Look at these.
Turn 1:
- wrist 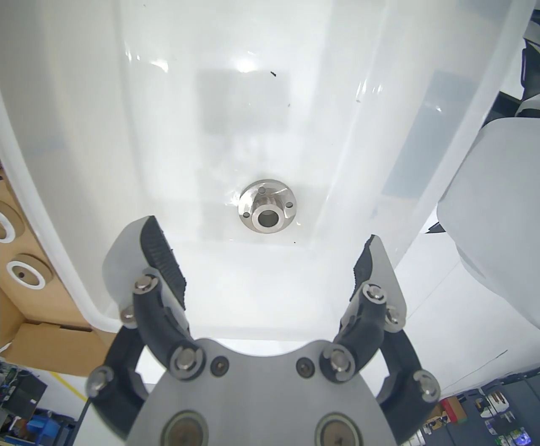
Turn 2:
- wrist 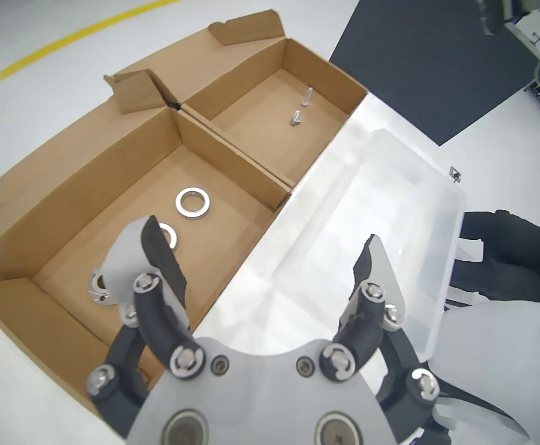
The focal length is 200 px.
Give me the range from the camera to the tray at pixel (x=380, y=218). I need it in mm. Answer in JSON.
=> {"result_mm": 393}
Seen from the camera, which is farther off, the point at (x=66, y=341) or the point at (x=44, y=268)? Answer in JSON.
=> {"result": "point at (x=44, y=268)"}
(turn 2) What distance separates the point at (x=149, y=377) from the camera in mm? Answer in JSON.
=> {"result_mm": 229}
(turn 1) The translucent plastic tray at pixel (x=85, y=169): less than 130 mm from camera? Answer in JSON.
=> {"result": false}
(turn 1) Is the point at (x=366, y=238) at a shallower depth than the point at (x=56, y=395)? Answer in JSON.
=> {"result": true}
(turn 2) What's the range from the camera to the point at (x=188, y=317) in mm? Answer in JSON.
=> {"result_mm": 262}
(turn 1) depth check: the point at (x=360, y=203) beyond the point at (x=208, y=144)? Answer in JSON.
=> {"result": true}
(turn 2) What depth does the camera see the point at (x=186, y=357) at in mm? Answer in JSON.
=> {"result_mm": 58}
